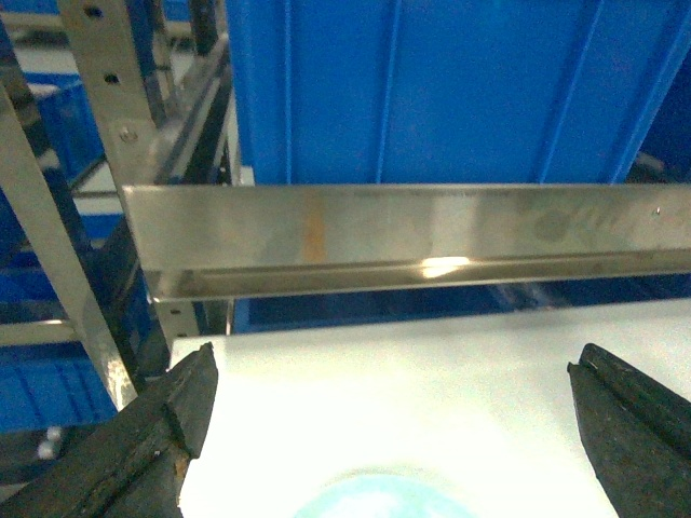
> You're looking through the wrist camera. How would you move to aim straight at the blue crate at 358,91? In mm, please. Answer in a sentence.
That's 5 millimetres left and 26 millimetres up.
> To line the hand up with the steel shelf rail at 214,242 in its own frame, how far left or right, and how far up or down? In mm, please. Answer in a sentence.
The in-plane displacement from the gripper axis to the steel shelf rail at 214,242 amounts to 113 millimetres left and 78 millimetres down.
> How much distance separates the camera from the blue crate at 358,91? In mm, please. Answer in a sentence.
That's 288 millimetres.
